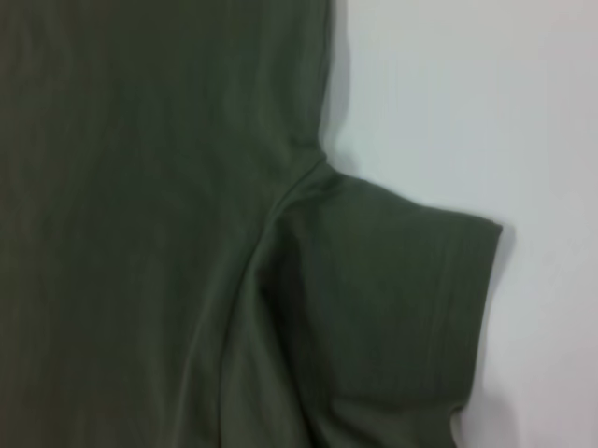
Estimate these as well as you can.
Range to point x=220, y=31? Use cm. Looks like 34.1 cm.
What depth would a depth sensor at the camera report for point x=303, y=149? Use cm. 29.4 cm or so.
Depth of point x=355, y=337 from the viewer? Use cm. About 25.1 cm from the camera.
